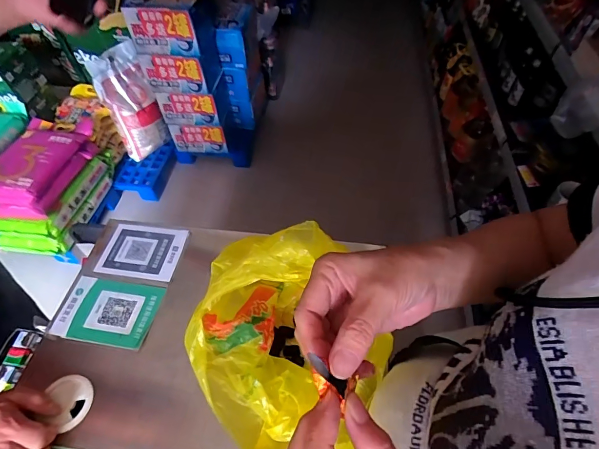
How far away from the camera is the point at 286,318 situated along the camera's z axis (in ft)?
1.765

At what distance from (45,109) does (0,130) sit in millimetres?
286

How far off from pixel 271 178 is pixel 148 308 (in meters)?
1.623

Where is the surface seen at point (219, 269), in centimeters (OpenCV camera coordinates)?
(-11.1, 6.3, 49.9)

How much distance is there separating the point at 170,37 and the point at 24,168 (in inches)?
30.48

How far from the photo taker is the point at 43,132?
1.562 metres

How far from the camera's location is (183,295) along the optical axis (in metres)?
0.575

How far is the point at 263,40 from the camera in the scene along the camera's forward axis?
2192 millimetres

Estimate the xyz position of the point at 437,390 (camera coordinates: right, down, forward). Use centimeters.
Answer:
(11.0, 13.3, 28.9)

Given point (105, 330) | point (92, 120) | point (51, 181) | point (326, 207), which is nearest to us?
point (105, 330)

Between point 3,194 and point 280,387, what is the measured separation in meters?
1.460

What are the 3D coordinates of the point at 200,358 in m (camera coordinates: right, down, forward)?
(-0.114, 0.155, 0.417)

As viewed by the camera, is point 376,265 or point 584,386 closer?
point 584,386

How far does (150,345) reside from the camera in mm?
514

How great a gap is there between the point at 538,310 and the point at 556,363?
32 millimetres

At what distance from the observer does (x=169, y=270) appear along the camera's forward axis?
1.944ft

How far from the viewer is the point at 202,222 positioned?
2.060 m

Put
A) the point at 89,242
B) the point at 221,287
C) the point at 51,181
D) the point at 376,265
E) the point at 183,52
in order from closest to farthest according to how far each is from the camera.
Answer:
the point at 376,265 < the point at 221,287 < the point at 89,242 < the point at 51,181 < the point at 183,52

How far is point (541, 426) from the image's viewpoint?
0.613ft

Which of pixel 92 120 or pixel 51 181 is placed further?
pixel 92 120

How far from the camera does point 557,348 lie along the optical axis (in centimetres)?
19.9

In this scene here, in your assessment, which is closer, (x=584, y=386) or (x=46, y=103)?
(x=584, y=386)

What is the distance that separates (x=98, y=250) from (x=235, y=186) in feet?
4.783
